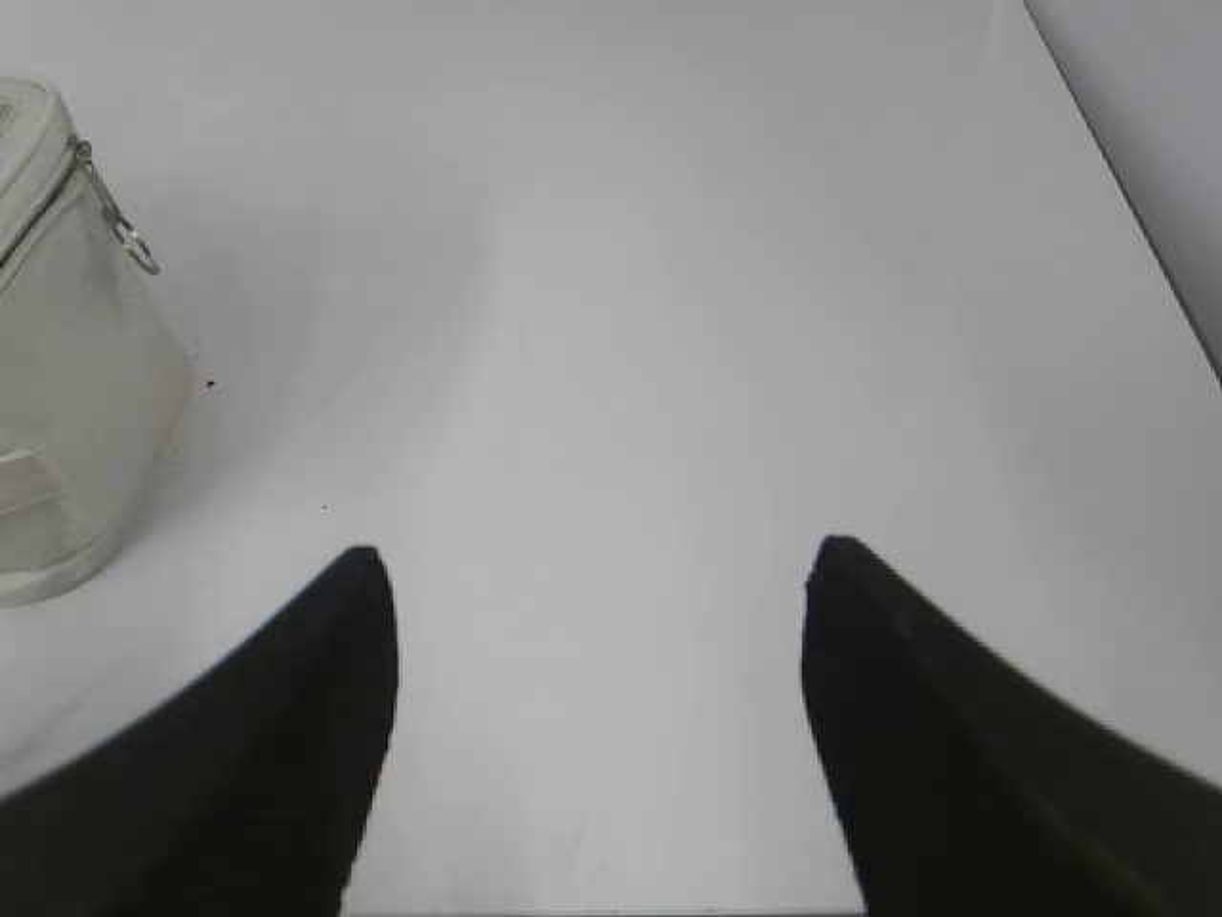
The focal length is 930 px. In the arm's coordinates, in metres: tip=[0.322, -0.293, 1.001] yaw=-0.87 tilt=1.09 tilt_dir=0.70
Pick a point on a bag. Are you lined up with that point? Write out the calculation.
Bag: at (67, 383)
Going straight down, the gripper lands: below the picture
Offset right in the picture ≈ -0.175 m
Offset up in the picture ≈ 0.153 m
Picture right, in the arm's axes = (cos(yaw), sin(yaw)) = (cos(-0.87), sin(-0.87)) = (0.645, -0.764)
Picture up, in the arm's axes = (-sin(yaw), cos(yaw)) = (0.764, 0.645)
Move = offset right · picture right + offset up · picture up = -0.175 · (0.645, -0.764) + 0.153 · (0.764, 0.645) = (0.004, 0.232) m
New position = tip + move = (0.322, -0.293) + (0.004, 0.232) = (0.326, -0.061) m
Distance to move = √(0.004² + 0.232²) = 0.232 m
Lined up (within 0.02 m)? 0.232 ≥ 0.02, so no
